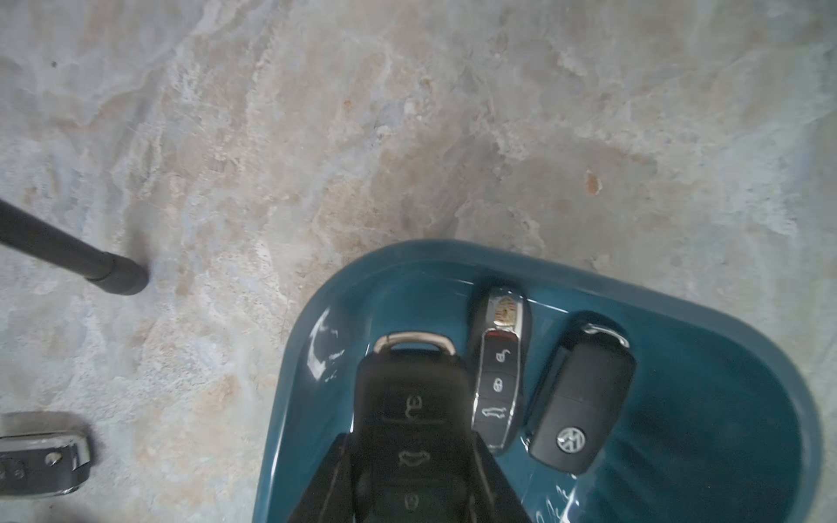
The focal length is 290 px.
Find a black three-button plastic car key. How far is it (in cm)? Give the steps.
Pixel: (411, 433)
Edge pixels: (353, 427), (470, 427)
Apparent span = 470 - 353 = 117 px
Real span ≈ 3.1 cm
Distance from the camera = focal length × real span / apparent span = 290 × 3.1 / 117 = 7.7 cm
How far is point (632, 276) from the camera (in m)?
0.146
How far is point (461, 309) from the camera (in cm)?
14.9
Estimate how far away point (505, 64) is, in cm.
13.8
